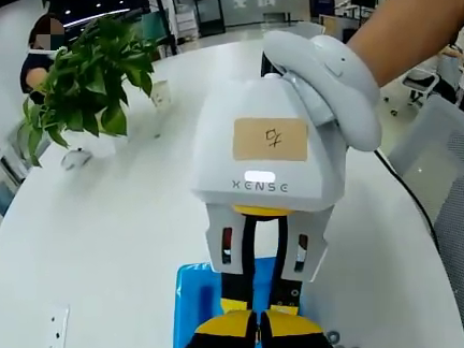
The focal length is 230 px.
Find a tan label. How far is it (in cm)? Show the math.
Location: (260, 138)
Edge pixels: (233, 139), (307, 139)
Span in the image = 307 − 233 = 74 px
Real span ≈ 2.6 cm
Depth = focal length × real span ÷ span in the image = 230 × 2.6 ÷ 74 = 8.1 cm
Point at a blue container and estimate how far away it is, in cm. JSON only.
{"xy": [199, 283], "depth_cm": 24.7}
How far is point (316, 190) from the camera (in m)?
0.078
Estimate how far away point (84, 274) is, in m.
0.282
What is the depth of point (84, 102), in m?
0.322
